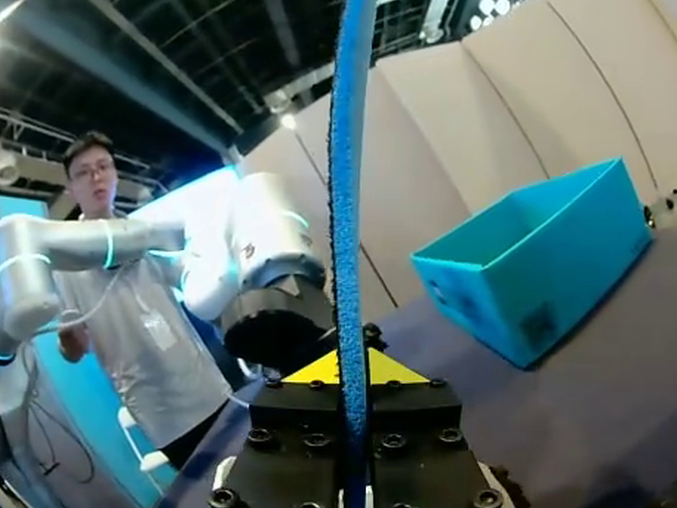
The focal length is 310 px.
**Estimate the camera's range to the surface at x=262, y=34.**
Depth: 405.9 centimetres.

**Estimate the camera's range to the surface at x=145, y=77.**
Depth: 357.0 centimetres.

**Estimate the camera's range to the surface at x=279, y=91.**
Depth: 549.9 centimetres.

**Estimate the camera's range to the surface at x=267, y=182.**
Depth: 40.8 centimetres.

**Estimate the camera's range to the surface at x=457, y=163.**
Depth: 169.6 centimetres.

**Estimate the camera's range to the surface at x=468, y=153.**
Depth: 171.4 centimetres.

